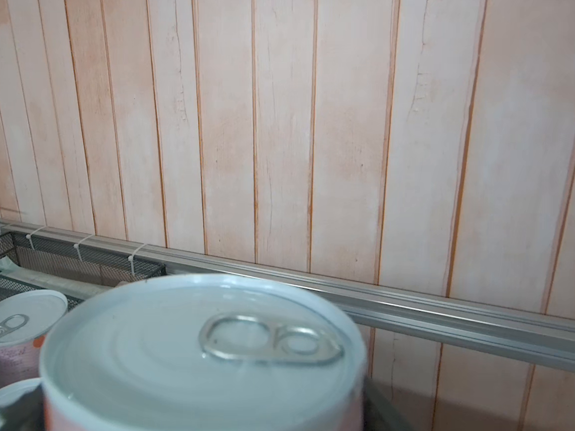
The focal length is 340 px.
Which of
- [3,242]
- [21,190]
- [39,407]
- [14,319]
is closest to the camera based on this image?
[39,407]

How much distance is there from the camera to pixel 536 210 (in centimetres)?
36.6

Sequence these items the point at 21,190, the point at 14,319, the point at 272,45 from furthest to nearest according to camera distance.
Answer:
the point at 21,190 > the point at 272,45 > the point at 14,319

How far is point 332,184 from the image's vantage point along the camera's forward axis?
1.309 ft

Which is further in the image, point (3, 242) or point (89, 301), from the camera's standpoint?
point (3, 242)

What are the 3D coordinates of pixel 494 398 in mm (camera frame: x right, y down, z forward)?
(203, 174, 429)

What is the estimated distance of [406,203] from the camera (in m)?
0.388

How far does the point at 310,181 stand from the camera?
0.403m

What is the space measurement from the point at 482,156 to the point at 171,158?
33.8 cm

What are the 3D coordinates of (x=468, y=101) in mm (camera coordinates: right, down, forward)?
(158, -100, 350)

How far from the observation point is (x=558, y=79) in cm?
33.3

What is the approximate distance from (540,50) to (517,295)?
0.685 ft

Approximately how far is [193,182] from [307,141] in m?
0.158

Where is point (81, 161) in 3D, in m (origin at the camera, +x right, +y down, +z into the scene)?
(-0.322, -0.079, 0.460)

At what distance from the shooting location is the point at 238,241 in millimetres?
447

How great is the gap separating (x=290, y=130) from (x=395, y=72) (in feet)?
0.372

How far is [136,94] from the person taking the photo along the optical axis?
0.412 m

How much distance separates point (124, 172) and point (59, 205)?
15.7cm

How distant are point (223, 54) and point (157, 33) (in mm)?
95

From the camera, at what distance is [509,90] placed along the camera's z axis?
342 mm

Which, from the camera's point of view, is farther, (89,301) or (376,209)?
(376,209)

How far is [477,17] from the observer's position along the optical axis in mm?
330
